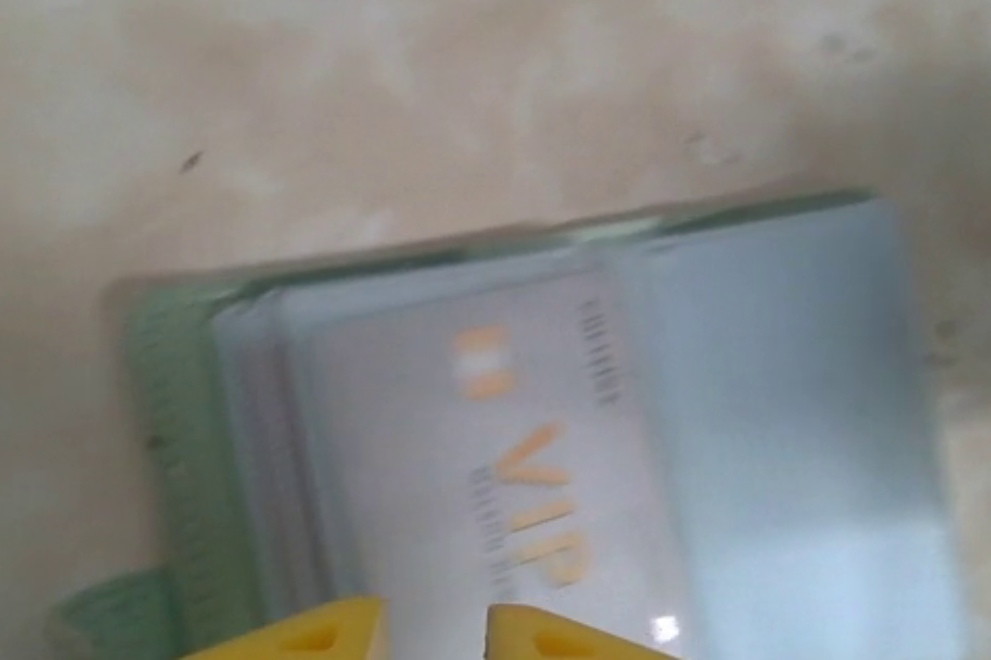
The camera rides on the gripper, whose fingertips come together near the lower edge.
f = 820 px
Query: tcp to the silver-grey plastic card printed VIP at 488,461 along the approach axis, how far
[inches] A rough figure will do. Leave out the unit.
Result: 2
